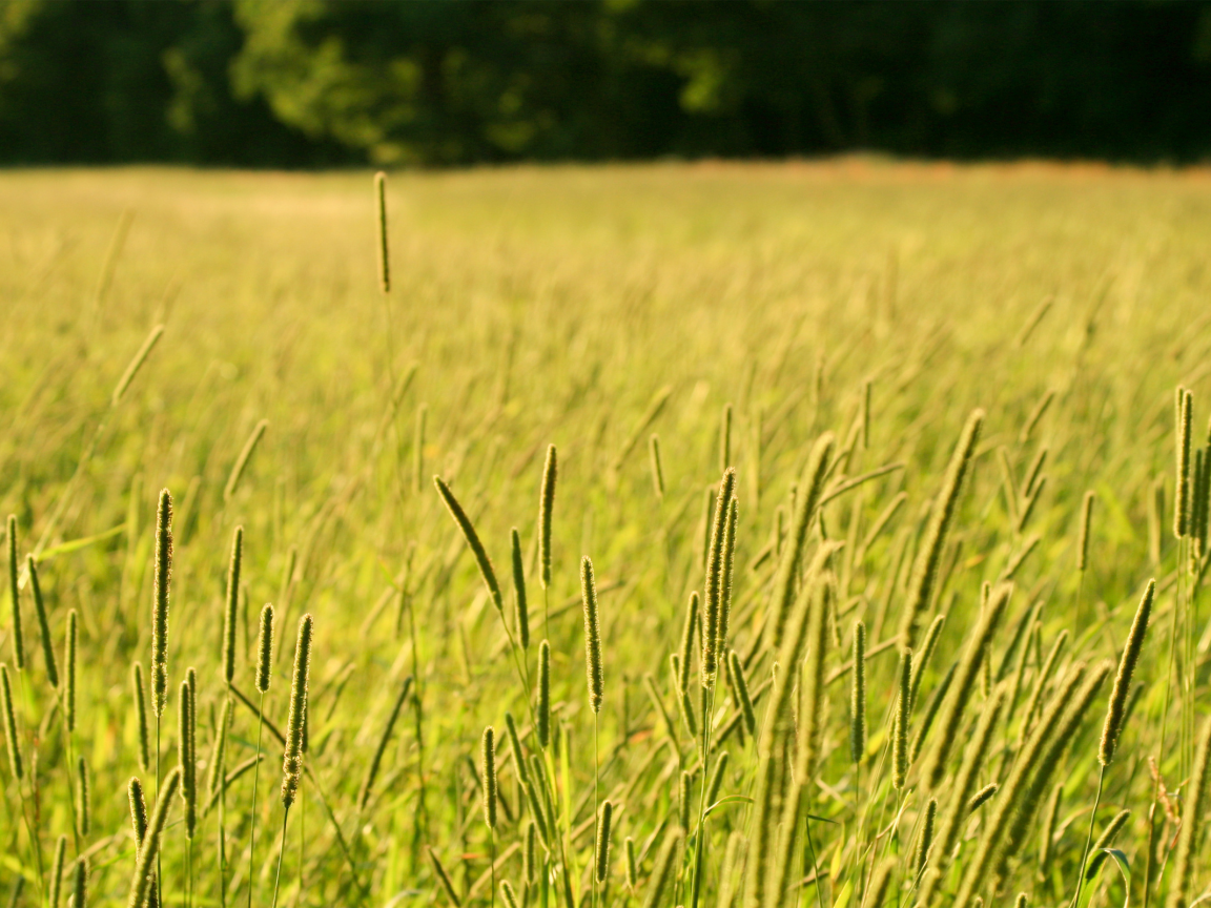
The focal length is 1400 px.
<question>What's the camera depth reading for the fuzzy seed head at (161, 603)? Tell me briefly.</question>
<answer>That's 25.4 inches.</answer>
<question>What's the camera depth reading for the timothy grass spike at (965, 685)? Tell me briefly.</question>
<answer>That's 22.1 inches.</answer>
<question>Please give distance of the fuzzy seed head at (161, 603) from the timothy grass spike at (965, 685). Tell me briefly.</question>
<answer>Close to 14.1 inches.</answer>
